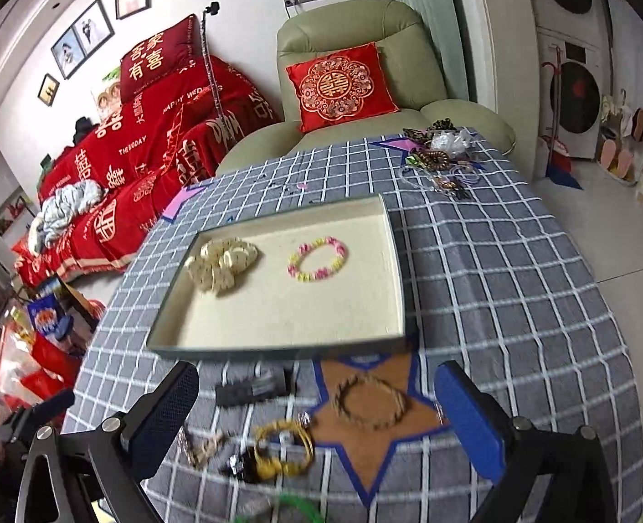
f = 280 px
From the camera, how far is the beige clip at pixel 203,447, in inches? Around 8.3 in
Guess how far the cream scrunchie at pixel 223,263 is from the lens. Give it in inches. Around 13.9 in
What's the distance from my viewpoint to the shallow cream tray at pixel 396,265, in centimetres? Around 27.8 cm
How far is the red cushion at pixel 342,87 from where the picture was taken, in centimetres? Around 98.7 cm
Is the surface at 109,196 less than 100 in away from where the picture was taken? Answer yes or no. Yes
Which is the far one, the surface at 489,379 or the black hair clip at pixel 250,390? The black hair clip at pixel 250,390
